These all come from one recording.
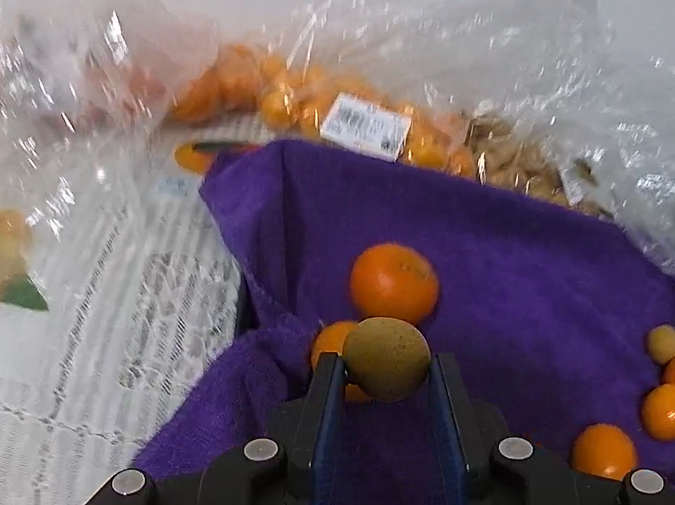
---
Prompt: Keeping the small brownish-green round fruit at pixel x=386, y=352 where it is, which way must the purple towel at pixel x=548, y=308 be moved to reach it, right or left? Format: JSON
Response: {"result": "left"}

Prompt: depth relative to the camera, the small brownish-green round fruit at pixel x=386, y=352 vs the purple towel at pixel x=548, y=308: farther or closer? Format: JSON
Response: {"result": "closer"}

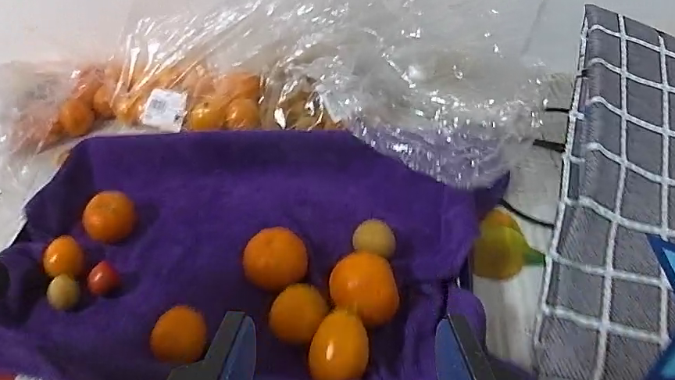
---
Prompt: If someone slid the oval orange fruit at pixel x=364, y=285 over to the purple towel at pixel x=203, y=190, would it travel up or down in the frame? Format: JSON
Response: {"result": "up"}

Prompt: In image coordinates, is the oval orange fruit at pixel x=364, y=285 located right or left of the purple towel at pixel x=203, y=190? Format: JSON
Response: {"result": "right"}

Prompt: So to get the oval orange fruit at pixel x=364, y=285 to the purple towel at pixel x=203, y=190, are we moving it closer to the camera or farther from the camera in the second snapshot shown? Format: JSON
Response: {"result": "farther"}

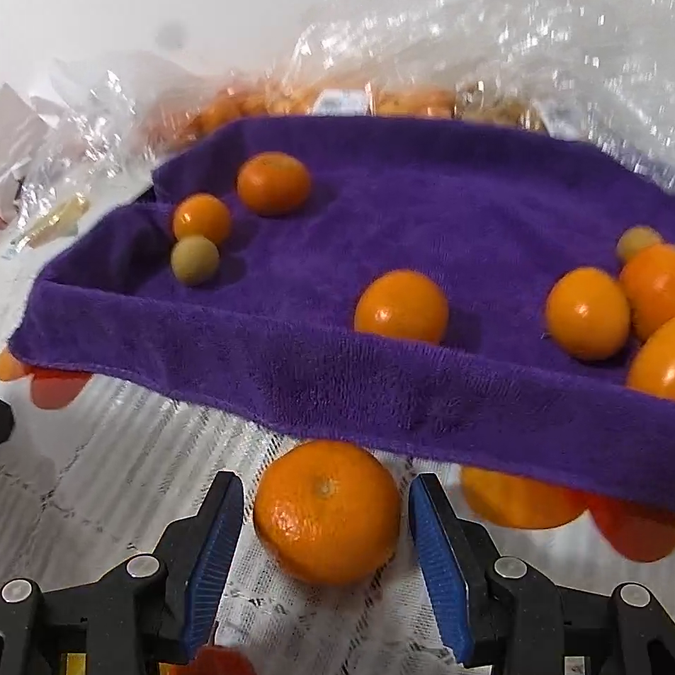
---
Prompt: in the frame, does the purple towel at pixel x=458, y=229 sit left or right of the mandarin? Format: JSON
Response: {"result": "right"}

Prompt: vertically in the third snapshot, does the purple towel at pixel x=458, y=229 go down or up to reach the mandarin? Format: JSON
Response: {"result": "down"}

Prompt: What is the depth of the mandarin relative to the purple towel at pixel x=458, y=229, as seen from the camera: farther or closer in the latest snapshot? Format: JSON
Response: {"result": "closer"}

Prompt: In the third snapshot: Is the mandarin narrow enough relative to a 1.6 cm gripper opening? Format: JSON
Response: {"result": false}

